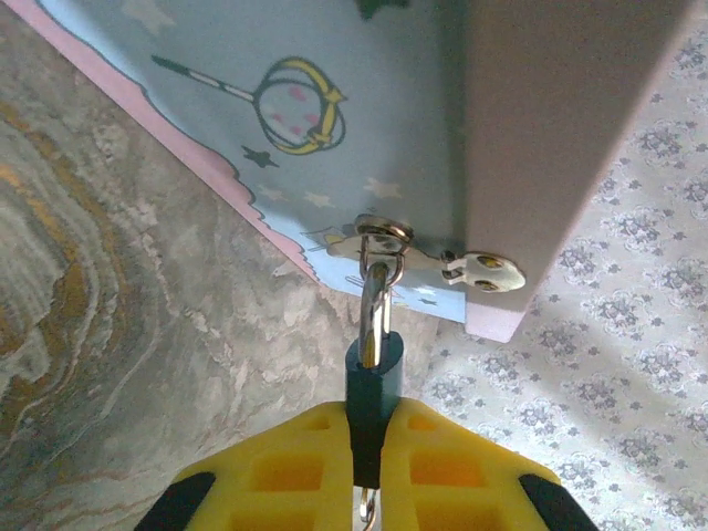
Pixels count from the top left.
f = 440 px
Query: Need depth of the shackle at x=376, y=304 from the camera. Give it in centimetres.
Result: Its depth is about 8.1 centimetres.
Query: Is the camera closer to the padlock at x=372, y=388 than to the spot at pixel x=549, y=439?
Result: Yes
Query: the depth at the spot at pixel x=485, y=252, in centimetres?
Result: The spot at pixel x=485, y=252 sits about 7.9 centimetres away.
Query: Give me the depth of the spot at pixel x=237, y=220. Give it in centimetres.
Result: That's 11.2 centimetres.
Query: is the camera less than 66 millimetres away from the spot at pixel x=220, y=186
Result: No
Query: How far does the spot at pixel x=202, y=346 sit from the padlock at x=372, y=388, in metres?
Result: About 0.053 metres.
